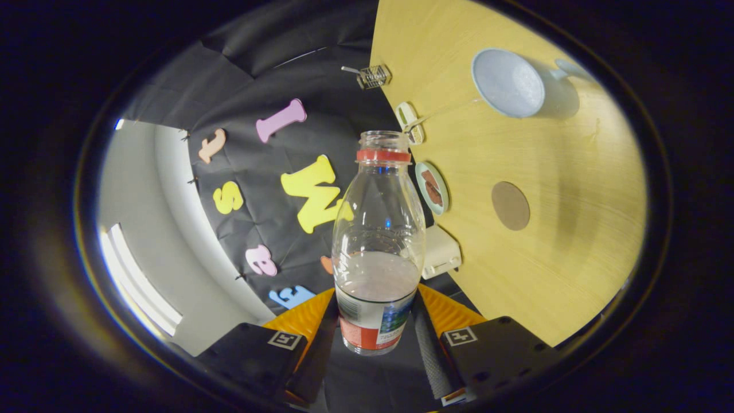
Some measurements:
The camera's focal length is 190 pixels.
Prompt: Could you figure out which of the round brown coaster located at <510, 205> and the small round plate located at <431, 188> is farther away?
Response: the small round plate

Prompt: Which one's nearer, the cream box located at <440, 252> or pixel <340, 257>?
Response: pixel <340, 257>

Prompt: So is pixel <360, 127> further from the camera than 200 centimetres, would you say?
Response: nope

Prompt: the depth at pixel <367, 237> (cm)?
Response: 9.3 centimetres

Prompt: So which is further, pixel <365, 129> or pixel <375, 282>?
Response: pixel <365, 129>

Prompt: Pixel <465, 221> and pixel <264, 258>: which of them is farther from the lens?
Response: pixel <264, 258>

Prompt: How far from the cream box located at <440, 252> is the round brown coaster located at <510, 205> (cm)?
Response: 31.3 centimetres

